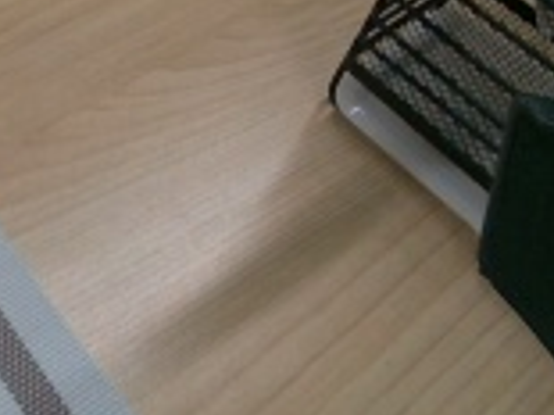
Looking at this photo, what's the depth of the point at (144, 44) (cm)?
29.7 centimeters or so.
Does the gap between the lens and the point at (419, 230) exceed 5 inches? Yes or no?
yes
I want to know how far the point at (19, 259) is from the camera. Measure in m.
I'd say 0.239 meters.
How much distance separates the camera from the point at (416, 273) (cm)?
Depth: 27.9 centimeters.
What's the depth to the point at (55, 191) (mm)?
It's roughly 254 millimeters from the lens.
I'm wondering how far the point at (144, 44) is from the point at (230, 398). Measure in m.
approx 0.138 meters
